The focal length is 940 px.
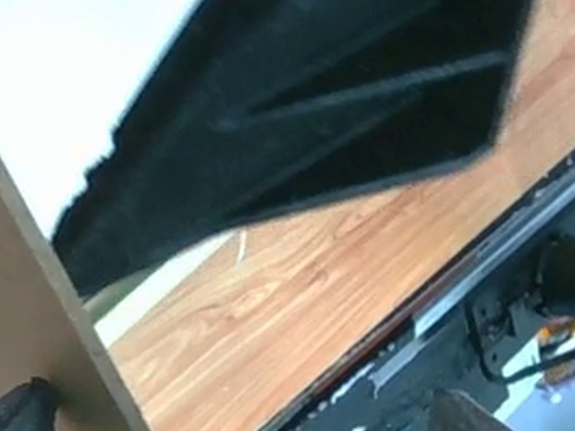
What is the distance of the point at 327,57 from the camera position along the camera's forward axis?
14.6 cm

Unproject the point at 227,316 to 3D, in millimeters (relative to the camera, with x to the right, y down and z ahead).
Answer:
(-35, 58, 533)

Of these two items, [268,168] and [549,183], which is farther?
[549,183]

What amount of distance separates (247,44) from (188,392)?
0.41 metres

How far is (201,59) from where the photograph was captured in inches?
5.27

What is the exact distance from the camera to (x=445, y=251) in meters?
0.66

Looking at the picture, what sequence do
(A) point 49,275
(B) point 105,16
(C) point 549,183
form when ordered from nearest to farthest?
(A) point 49,275
(B) point 105,16
(C) point 549,183

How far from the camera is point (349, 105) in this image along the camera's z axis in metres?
0.16

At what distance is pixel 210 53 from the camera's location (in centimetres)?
13.3

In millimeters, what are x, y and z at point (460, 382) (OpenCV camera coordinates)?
(126, 123, 690)

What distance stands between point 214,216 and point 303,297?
42.2 cm

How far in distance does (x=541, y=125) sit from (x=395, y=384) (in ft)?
0.78

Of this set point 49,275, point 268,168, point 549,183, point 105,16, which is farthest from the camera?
point 549,183

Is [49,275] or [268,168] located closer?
[49,275]

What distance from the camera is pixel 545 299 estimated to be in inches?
28.66

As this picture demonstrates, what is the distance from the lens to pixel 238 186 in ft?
0.51

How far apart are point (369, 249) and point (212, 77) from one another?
1.584 ft

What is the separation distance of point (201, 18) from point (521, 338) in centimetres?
63.9

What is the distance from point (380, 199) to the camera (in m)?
0.61

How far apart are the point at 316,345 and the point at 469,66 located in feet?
1.47

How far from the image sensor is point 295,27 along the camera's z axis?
13.5cm

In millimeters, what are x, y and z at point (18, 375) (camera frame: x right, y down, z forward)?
(-46, 27, 158)
